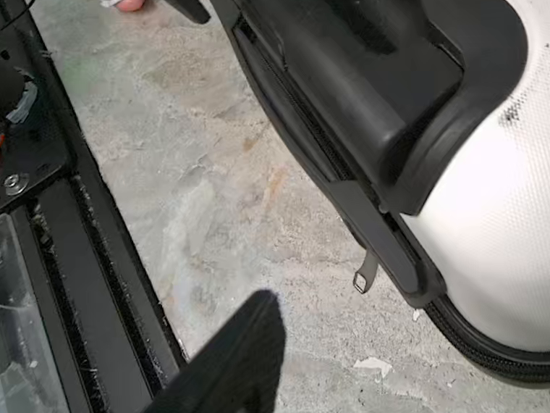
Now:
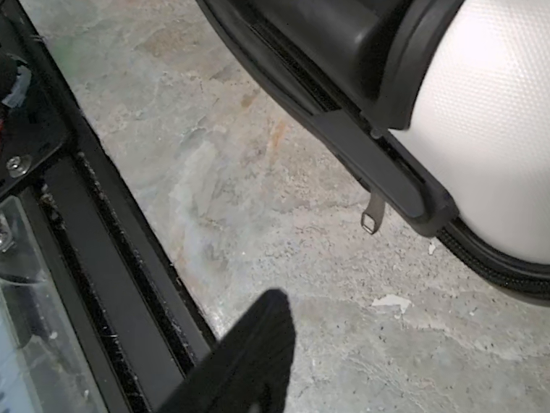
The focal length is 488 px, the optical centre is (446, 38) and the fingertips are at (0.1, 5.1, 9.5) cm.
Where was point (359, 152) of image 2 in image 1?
[367, 223]
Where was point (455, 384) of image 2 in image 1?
out of view
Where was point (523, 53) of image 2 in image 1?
[523, 182]
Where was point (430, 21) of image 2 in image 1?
[450, 136]
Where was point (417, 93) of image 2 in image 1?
[430, 191]
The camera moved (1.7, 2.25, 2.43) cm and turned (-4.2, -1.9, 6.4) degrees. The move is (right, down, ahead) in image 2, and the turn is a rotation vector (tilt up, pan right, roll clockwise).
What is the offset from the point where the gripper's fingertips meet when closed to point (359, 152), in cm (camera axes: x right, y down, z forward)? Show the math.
Same point in image 1: (367, 223)
Lens distortion: small
Without the rotation = (367, 223) rotated by (4.2, 1.9, -6.4) degrees = (404, 189)
Disparity in x = 404 - 359 = 45 px
Pixels from centre = 404 - 446 = -42 px
Depth = (focal length * move right - pixels from centre * move ahead) / disparity = (488 * 1.7 - (-42) * 2.43) / 45 = (829.6 - (-102.06)) / 45 = 931.66 / 45 = 20.7 cm
Right of the camera ≈ -3.7 cm
Down from the camera ≈ 4.5 cm
From the fingertips = (right, down, depth) - fingertips = (-3.7, 4.5, 20.7) - (0.1, 5.1, 9.5) = (-3.8, -0.6, 11.2) cm
Between the fingers? no
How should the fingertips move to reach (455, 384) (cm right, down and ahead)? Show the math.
Same point in image 1: out of view, so can't triangulate
Depth ≈ 25.5 cm
Right of the camera ≈ 0.4 cm
Down from the camera ≈ 16.9 cm
From the fingertips = (right, down, depth) - fingertips = (0.4, 16.9, 25.5) - (0.1, 5.1, 9.5) = (0.3, 11.8, 16.0) cm
Between the fingers? no
